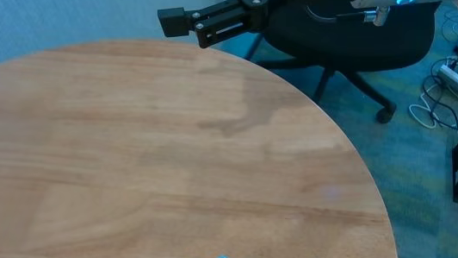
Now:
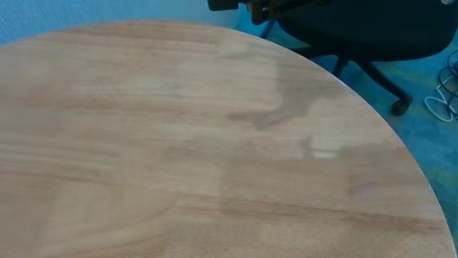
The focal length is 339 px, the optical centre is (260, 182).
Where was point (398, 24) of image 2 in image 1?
[375, 37]
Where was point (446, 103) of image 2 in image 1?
[430, 110]
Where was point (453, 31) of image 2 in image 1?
[429, 43]
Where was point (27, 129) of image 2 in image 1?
[19, 138]
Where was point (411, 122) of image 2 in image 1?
[395, 130]
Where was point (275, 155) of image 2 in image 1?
[239, 159]
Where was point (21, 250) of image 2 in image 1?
[10, 244]
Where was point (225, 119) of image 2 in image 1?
[196, 127]
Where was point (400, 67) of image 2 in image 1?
[385, 77]
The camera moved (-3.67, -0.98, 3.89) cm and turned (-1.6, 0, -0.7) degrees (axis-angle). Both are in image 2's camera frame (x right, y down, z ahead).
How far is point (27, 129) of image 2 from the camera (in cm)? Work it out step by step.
Match in image 1: (19, 138)
Lens distortion: small
Corrected for the turn = (19, 138) rotated by (1.6, 0, 0.7) degrees = (19, 125)
Disparity in x = 19 − 27 = -8 px, too small to triangulate
Depth ≈ 33.3 cm
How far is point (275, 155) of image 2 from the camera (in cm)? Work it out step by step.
Match in image 1: (239, 159)
Lens distortion: small
Corrected for the turn = (239, 159) rotated by (1.6, 0, 0.7) degrees = (239, 149)
Disparity in x = 239 − 275 = -36 px
Pixels from centre = 239 − 260 = -21 px
Depth = (focal length × move right − pixels from centre × move ahead) / disparity = (339 × (-3.67) − (-21) × 3.89) / (-36) = (-1244.13 − (-81.69)) / (-36) = -1162.44 / (-36) = 32.3 cm
